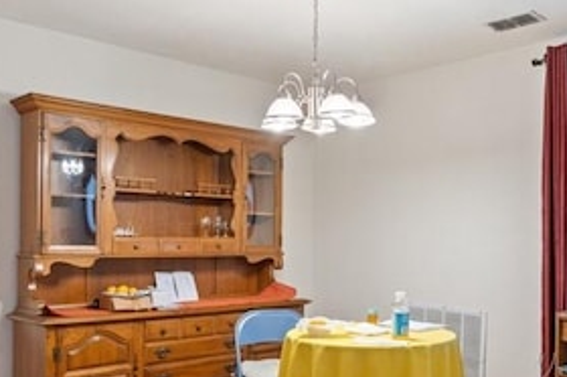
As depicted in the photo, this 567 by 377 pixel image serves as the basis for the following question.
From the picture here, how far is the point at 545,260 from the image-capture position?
11.8 feet

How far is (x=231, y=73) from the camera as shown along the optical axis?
4937mm

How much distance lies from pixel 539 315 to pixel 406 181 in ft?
4.52

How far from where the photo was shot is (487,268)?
405cm

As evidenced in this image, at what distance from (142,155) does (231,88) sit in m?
0.98

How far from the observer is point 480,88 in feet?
13.8

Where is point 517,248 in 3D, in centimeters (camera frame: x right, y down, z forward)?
(148, 38, 390)

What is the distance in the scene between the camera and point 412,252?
453 cm

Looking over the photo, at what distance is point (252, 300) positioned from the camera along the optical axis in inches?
168

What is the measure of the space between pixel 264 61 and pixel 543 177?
2062 millimetres

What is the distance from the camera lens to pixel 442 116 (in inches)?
174

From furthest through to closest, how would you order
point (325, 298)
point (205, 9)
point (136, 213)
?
point (325, 298) → point (136, 213) → point (205, 9)

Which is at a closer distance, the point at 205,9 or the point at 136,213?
the point at 205,9

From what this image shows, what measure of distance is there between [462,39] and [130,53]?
214 centimetres

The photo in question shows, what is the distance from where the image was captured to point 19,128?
3.95 m

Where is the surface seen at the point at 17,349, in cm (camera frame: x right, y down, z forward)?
(-151, 93, 376)

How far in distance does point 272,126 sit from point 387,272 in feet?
6.88

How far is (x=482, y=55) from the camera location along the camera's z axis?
4.20m

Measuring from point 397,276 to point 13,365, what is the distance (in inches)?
101

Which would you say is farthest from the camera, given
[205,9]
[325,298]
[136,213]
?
[325,298]

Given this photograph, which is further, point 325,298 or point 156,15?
point 325,298

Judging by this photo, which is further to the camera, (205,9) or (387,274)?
(387,274)

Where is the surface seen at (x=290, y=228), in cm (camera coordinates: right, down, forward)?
(7, 33, 518)
